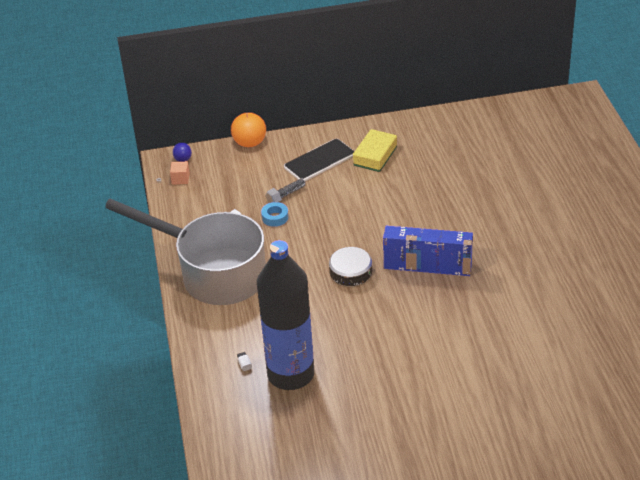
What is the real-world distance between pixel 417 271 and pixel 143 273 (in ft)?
4.532

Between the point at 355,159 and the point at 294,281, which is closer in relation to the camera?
the point at 294,281

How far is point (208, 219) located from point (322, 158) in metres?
0.367

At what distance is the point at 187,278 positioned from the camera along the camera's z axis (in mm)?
2487

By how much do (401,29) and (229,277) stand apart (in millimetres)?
895

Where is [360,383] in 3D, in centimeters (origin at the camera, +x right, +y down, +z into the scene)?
(7.3, 26.0, 232.3)

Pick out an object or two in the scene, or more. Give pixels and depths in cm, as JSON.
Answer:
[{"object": "pot", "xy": [212, 251], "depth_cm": 260.4}]

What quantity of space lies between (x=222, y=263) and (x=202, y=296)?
0.367ft

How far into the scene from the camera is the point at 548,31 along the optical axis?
3.116 m

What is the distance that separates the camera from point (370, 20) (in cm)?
299.7

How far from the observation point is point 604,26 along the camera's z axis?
14.998 feet

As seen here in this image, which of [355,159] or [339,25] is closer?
[355,159]

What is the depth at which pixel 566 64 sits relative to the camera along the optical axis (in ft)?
10.472

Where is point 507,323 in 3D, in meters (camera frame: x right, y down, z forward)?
(0.354, 0.158, 2.418)

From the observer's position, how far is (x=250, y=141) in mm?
2825

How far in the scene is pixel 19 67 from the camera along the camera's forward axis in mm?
4559

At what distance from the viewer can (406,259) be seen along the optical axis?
2.518 metres

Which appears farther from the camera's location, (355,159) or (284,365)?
(355,159)
